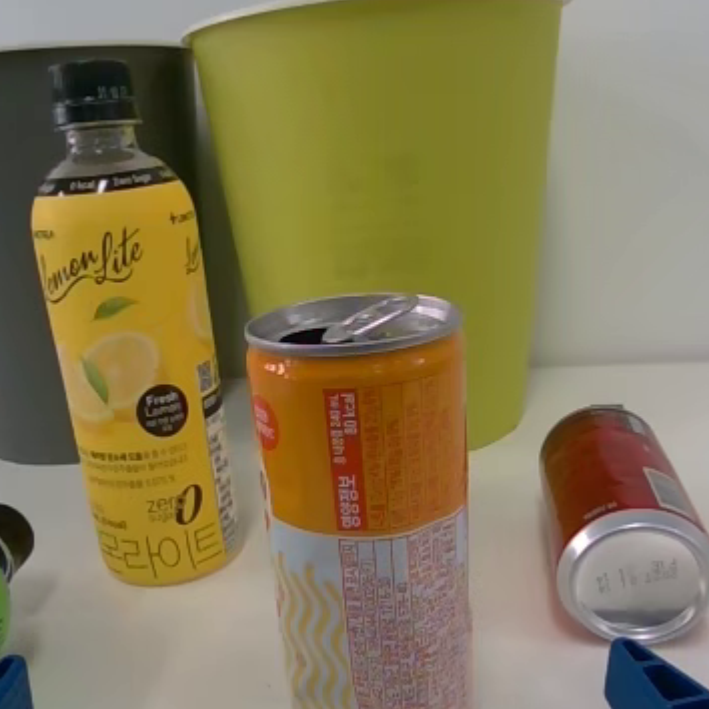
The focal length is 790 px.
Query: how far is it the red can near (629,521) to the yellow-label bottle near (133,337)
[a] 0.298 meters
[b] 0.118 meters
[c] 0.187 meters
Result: c
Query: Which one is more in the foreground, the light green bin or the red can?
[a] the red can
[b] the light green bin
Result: a
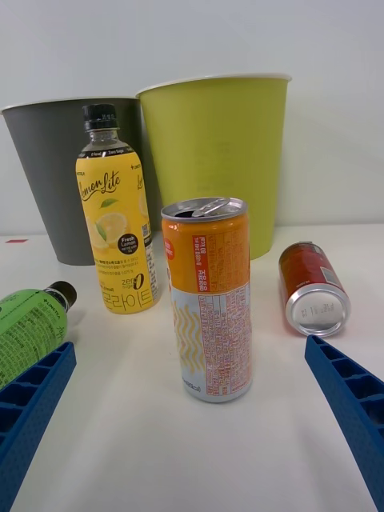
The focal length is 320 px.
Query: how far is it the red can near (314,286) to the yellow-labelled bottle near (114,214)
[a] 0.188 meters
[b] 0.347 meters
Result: a
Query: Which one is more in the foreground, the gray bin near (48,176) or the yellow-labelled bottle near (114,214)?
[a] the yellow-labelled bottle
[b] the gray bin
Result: a
